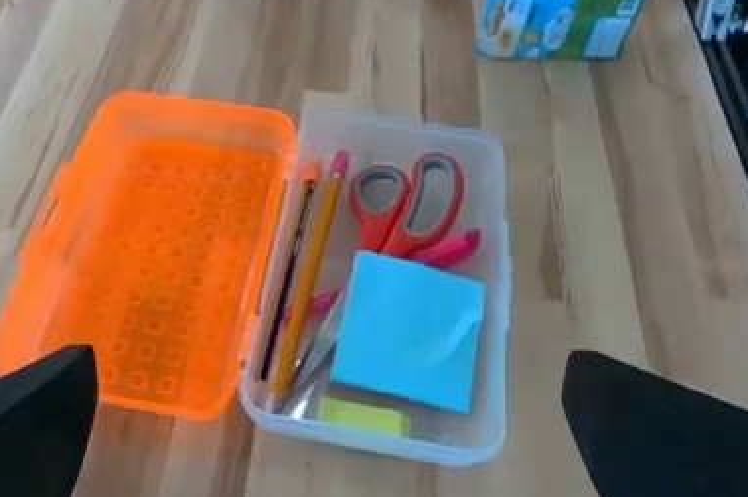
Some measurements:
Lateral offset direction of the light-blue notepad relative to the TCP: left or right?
Confirmed: right.
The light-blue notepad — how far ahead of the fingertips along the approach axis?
22.3 cm forward.
